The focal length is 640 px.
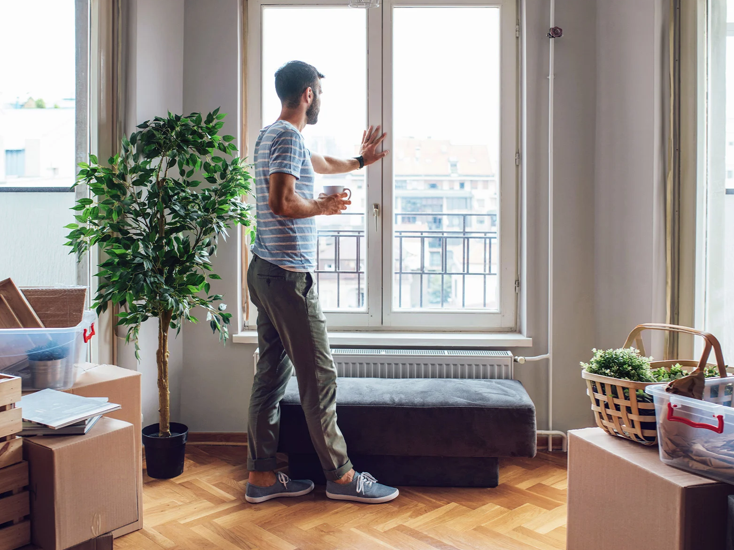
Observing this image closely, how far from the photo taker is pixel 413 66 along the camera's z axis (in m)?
3.14

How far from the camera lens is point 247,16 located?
10.2 feet

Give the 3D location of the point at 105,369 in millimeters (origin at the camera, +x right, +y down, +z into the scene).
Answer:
(-919, 331, 2216)

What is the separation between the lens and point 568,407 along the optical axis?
3043 mm

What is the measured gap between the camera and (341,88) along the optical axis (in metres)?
3.14

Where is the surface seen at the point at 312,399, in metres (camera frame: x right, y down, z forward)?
(-0.20, 0.44, 2.28)

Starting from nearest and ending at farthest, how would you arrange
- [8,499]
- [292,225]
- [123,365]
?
1. [8,499]
2. [292,225]
3. [123,365]

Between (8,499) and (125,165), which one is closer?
(8,499)

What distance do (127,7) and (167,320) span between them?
1366 millimetres

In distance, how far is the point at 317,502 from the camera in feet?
7.78

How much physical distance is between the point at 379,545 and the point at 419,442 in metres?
0.51

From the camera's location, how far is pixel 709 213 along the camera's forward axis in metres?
2.31

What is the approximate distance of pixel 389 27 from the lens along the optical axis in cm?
312

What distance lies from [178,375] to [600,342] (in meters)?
2.00

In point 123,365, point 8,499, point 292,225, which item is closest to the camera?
point 8,499

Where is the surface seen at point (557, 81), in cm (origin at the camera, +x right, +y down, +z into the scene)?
(88, -90, 300)

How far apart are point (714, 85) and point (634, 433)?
1.33 m

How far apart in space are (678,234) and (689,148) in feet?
1.02

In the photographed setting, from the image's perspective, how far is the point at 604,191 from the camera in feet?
9.74

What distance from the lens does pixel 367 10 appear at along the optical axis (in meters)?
3.13

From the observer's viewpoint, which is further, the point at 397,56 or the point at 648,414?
the point at 397,56

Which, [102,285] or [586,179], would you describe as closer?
[102,285]

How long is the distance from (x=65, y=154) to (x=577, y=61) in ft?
7.56
